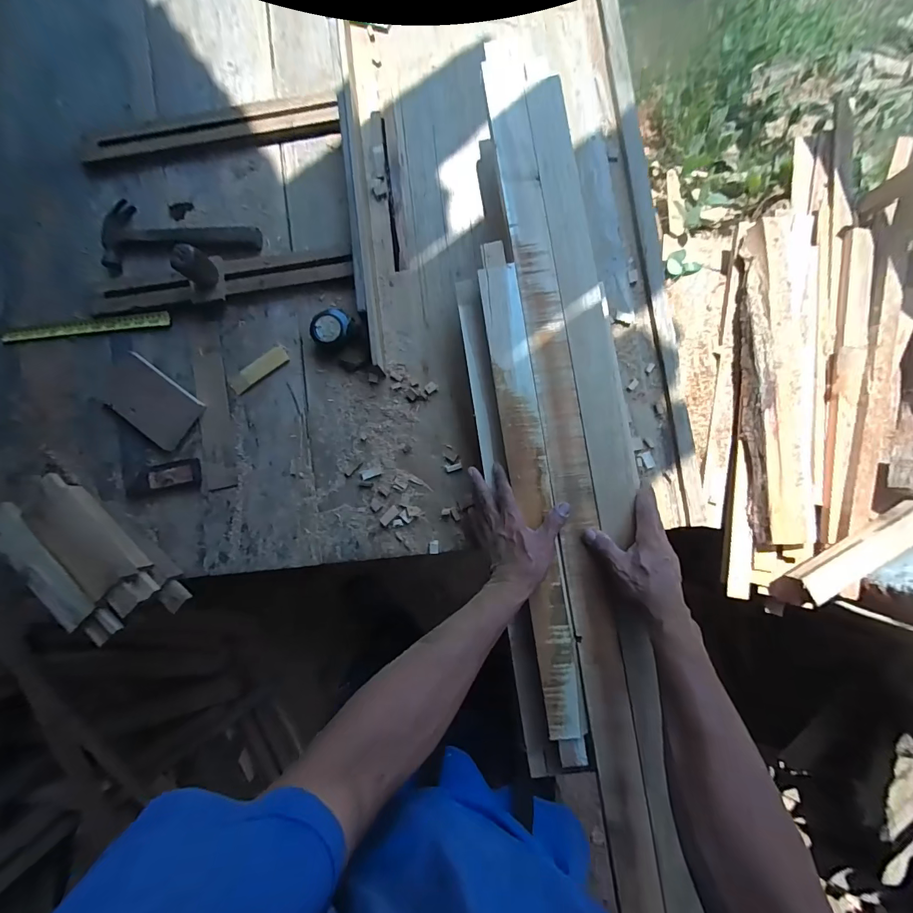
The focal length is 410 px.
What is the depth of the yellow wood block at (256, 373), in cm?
66.1
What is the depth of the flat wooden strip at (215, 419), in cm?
65.8
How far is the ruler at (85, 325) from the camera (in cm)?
68.6
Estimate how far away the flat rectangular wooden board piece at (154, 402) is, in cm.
65.7
